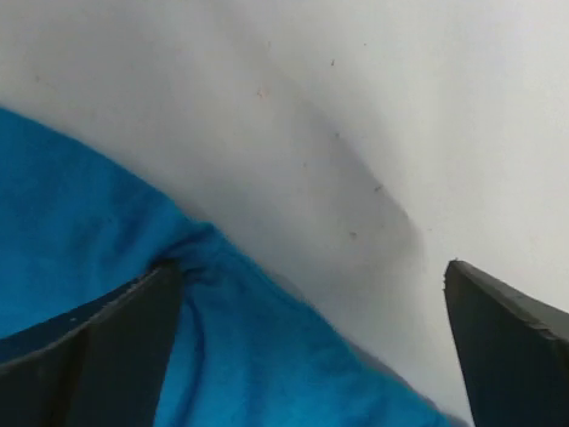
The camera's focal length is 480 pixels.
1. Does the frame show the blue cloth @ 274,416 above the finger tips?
no
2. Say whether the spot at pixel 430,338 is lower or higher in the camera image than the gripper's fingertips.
lower
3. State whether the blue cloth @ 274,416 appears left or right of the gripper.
left
